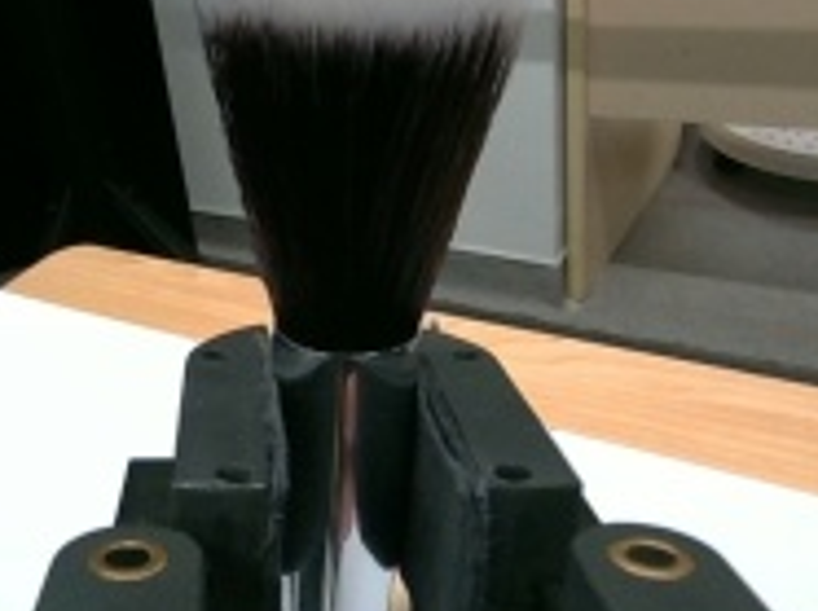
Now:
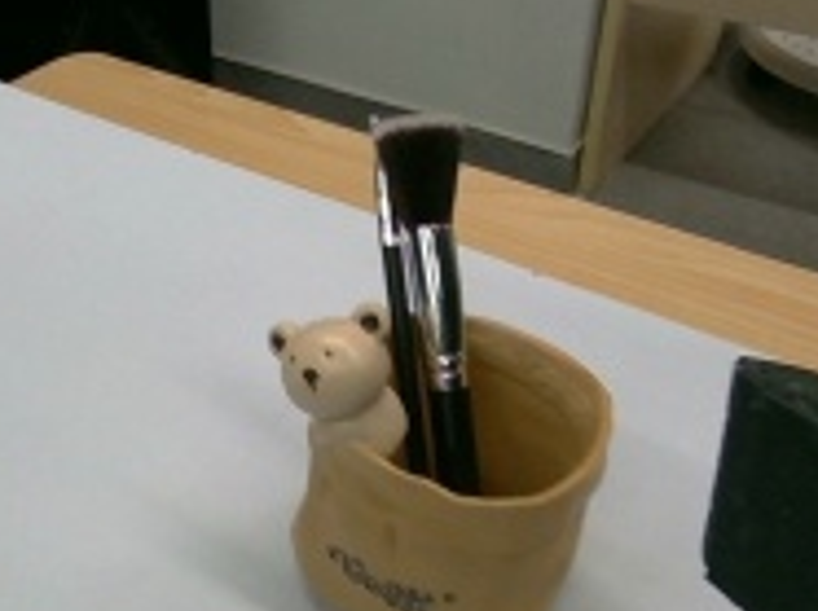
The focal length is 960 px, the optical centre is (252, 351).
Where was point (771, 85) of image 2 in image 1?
[740, 172]
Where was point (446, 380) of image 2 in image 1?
hidden
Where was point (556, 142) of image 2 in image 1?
[541, 254]
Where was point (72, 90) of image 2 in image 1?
[66, 287]
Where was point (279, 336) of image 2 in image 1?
hidden
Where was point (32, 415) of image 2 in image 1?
out of view
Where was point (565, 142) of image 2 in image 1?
[549, 253]
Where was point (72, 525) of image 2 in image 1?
out of view
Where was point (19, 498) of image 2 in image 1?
out of view
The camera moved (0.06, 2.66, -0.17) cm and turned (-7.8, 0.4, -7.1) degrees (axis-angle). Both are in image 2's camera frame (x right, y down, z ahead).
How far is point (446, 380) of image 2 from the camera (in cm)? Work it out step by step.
Match in image 1: hidden, so can't triangulate
Estimated depth ~ 26.5 cm
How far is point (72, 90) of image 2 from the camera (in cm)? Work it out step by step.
Match in image 1: (66, 287)
Lens distortion: small
With the camera's turn undone = (66, 287) rotated by (7.8, -0.4, 7.1) degrees = (73, 130)
Shift in y = 130 - 90 = 40 px
Pixels from centre = 130 - 351 = -221 px
Depth = (focal length * move down - pixels from centre * move ahead) / shift = (960 * 2.66 - (-221) * (-0.17)) / 40 = (2553.6 - 37.57) / 40 = 2516.03 / 40 = 62.9 cm
